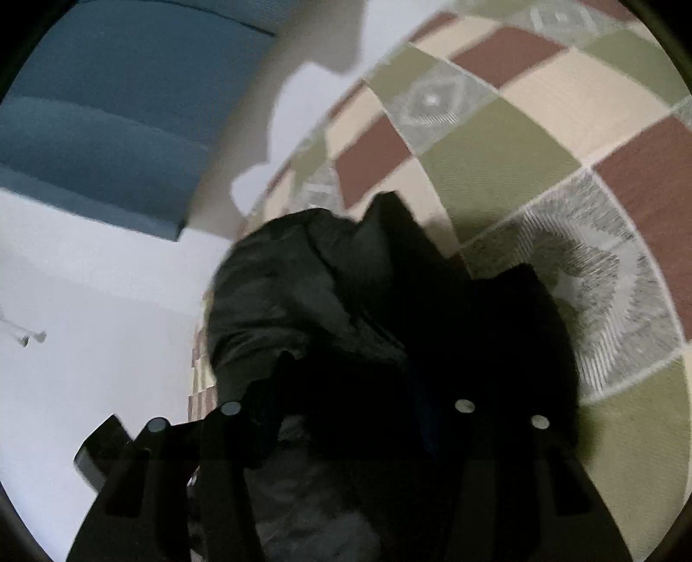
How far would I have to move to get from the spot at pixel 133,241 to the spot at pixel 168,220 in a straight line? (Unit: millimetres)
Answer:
368
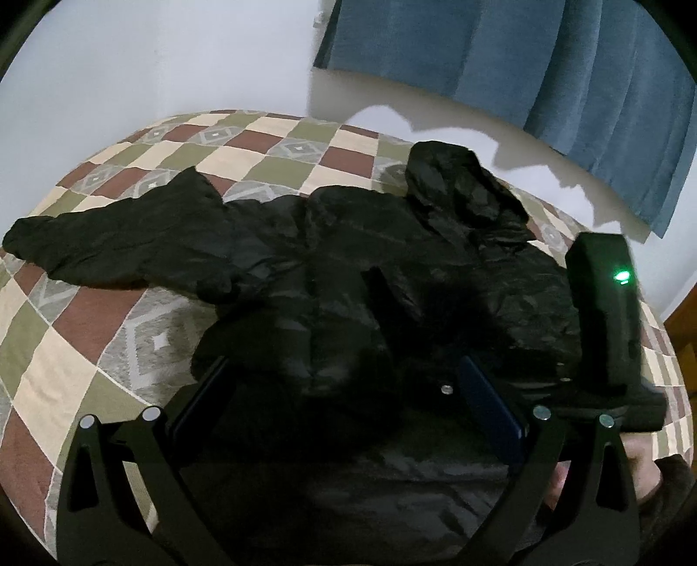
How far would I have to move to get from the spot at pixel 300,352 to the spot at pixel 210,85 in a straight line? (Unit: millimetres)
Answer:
858
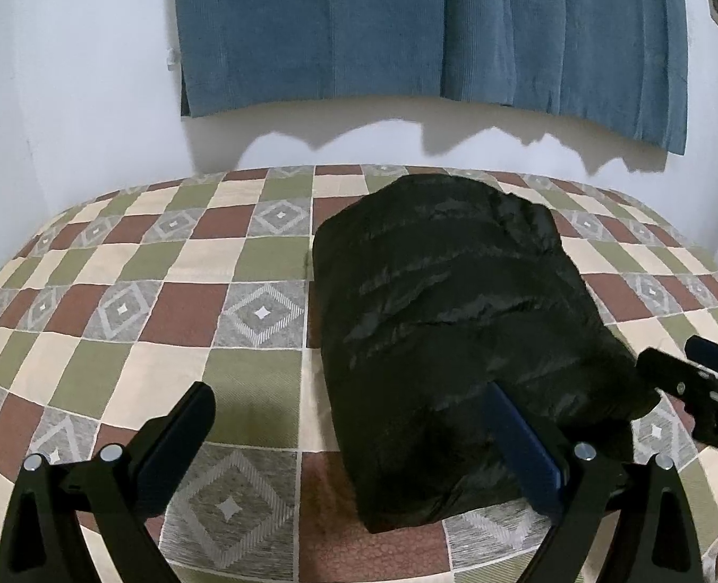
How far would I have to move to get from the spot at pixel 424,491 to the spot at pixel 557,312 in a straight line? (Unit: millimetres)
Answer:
156
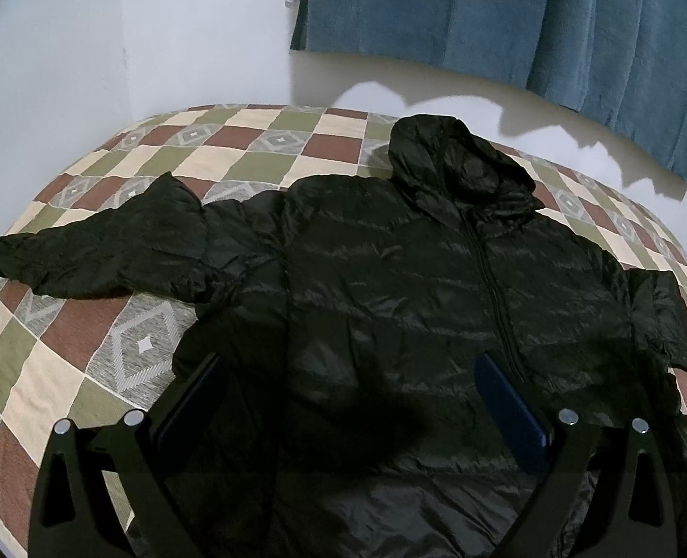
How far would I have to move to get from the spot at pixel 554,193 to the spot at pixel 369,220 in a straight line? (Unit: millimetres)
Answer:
453
